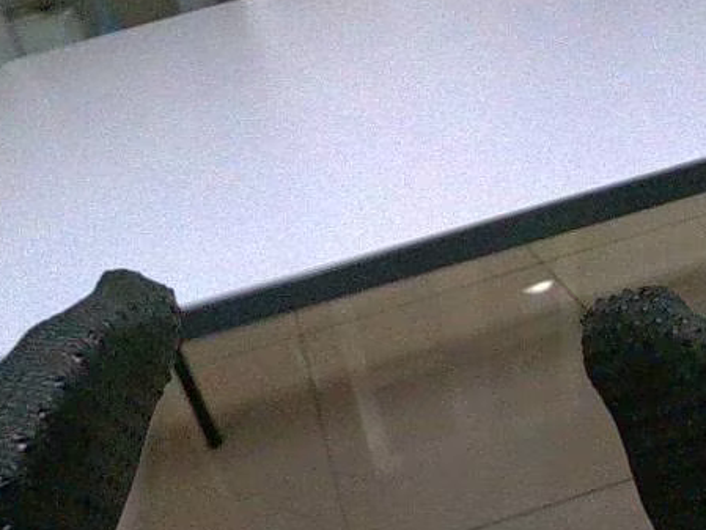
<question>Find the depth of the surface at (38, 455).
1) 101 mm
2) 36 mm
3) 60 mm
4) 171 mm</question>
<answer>3</answer>
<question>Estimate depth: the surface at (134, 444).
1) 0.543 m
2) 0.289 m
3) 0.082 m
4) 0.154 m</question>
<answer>3</answer>
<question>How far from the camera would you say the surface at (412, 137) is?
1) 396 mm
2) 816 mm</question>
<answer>1</answer>
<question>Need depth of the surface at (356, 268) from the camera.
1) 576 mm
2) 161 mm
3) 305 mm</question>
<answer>3</answer>
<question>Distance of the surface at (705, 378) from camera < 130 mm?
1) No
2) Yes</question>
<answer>2</answer>
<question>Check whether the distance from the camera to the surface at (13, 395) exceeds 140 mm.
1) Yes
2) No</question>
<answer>2</answer>
